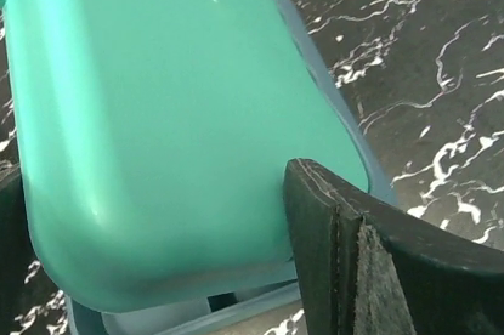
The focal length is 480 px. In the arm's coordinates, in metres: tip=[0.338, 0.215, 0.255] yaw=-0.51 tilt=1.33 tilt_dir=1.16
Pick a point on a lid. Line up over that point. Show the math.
Lid: pixel (153, 60)
Going straight down, the gripper lands at: (164, 166)
Offset right in the picture ≈ 0.004 m
Offset up in the picture ≈ 0.028 m
Picture right, in the arm's axes = (cos(yaw), sin(yaw)) = (cos(-0.51), sin(-0.51)) = (0.873, -0.488)
Picture up, in the arm's axes = (-sin(yaw), cos(yaw)) = (0.488, 0.873)
Move = offset right × picture right + offset up × picture up = 0.004 × (0.873, -0.488) + 0.028 × (0.488, 0.873) = (0.017, 0.022) m
Goal = tip + move = (0.338, 0.215) + (0.017, 0.022) = (0.355, 0.237) m
Distance to move = √(0.017² + 0.022²) = 0.028 m
Already lined up (within 0.02 m)? 0.028 ≥ 0.02, so no
